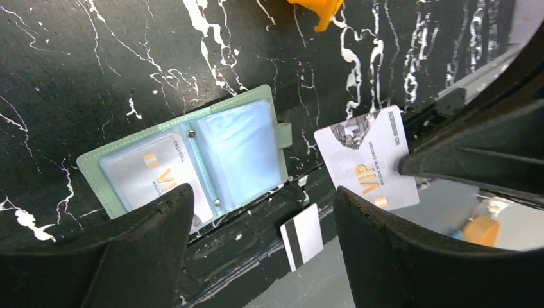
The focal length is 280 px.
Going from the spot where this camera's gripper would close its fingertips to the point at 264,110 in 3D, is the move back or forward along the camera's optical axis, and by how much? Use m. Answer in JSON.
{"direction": "forward", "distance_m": 0.086}

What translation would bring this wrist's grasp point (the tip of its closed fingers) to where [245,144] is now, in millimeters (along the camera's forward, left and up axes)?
(92, 16, 29)

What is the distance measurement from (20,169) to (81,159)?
33 mm

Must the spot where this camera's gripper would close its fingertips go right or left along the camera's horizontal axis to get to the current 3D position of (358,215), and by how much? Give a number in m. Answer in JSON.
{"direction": "right", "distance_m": 0.038}

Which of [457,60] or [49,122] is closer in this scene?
[49,122]

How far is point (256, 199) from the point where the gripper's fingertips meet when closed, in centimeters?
14.0

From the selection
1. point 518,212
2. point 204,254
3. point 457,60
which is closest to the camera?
point 204,254

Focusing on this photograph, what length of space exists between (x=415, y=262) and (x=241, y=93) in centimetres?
19.9

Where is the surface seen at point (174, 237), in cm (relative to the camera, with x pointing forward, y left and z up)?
(11.6, 3.9, -3.4)

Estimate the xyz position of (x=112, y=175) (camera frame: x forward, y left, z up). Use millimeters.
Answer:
(194, 109, -13)

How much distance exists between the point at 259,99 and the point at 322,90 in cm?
8.3

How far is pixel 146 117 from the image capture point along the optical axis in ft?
0.671

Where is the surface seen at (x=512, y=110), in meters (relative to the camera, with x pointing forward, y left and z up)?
(0.146, -0.131, 0.025)

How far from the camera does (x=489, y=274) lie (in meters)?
0.048

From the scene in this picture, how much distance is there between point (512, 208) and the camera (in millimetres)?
681

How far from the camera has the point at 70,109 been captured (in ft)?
0.584

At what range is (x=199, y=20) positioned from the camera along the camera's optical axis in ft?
0.663

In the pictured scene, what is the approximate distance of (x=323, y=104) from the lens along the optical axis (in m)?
0.293

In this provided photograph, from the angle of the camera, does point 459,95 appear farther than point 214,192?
Yes

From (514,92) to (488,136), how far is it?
26 millimetres

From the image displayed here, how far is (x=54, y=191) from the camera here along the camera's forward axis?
0.615ft

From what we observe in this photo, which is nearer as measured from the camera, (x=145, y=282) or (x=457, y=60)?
(x=145, y=282)

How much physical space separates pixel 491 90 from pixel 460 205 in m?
0.533

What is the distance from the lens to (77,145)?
18.7 centimetres

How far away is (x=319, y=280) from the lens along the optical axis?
396 millimetres

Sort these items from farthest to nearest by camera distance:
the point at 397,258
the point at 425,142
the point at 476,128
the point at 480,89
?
the point at 480,89, the point at 425,142, the point at 476,128, the point at 397,258

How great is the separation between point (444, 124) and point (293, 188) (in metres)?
0.169
